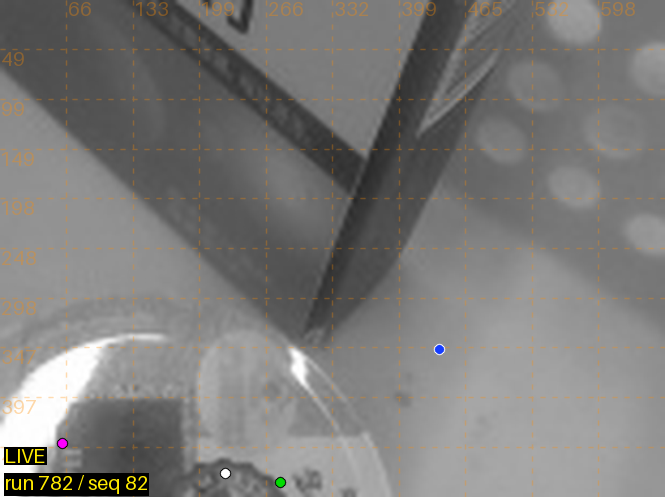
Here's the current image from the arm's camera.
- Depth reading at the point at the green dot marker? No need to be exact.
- I'd estimate 131 mm.
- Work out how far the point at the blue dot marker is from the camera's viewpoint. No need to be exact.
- Looks like 174 mm.
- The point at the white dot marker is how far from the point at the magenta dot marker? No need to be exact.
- Close to 23 mm.
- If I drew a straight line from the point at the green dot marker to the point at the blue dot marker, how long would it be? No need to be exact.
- 52 mm
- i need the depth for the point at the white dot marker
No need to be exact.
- It's 130 mm away.
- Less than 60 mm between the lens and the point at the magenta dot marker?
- No.
